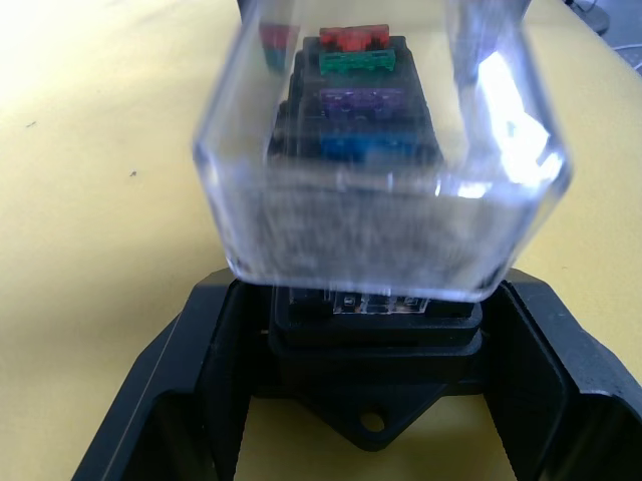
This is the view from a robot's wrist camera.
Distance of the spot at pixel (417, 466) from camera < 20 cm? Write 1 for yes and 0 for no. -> 1
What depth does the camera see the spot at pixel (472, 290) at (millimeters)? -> 63 mm
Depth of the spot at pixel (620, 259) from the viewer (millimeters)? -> 110 mm
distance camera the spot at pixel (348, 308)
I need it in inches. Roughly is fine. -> 3 in
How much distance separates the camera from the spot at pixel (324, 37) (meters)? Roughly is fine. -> 0.11 m
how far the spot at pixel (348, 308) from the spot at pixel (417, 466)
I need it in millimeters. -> 41 mm
